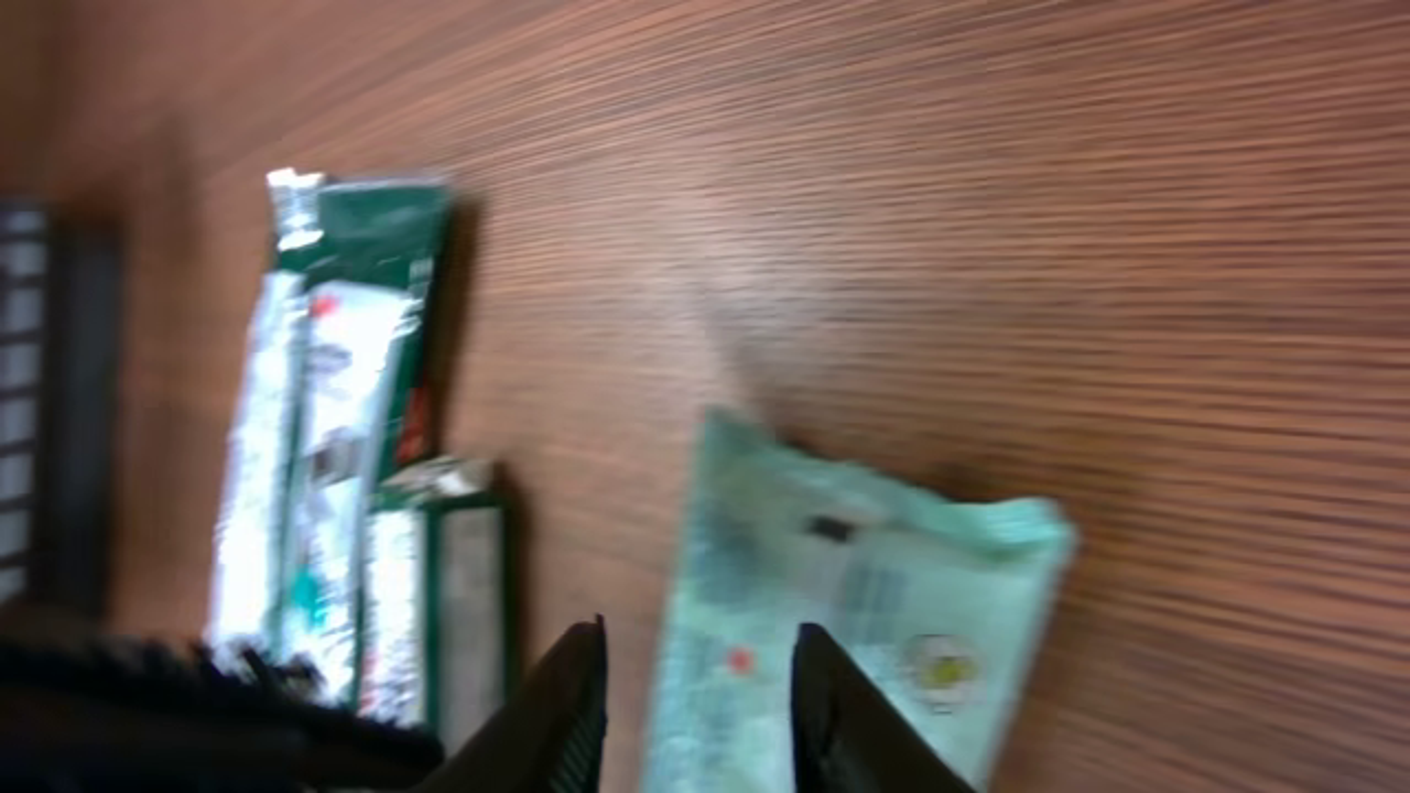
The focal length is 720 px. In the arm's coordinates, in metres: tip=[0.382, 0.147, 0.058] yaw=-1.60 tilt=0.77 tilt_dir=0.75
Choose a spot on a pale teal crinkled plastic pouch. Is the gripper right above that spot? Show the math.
Pale teal crinkled plastic pouch: pixel (820, 542)
Spot straight below the gripper: (830, 604)
Offset right in the image: about -0.002 m
Offset up in the image: about 0.010 m
Image right, in the arm's axes = (cos(yaw), sin(yaw)) = (cos(-1.60), sin(-1.60)) = (-0.029, -1.000)
Image up, in the arm's axes = (-sin(yaw), cos(yaw)) = (1.000, -0.029)
Move = offset right * image right + offset up * image up = -0.002 * (-0.029, -1.000) + 0.010 * (1.000, -0.029) = (0.010, 0.002) m
Target = tip + move = (0.382, 0.147) + (0.010, 0.002) = (0.392, 0.149) m
Length of the move = sqrt(0.010^2 + 0.002^2) = 0.010 m
Lined up (within 0.02 m)? 0.010 < 0.02, so yes
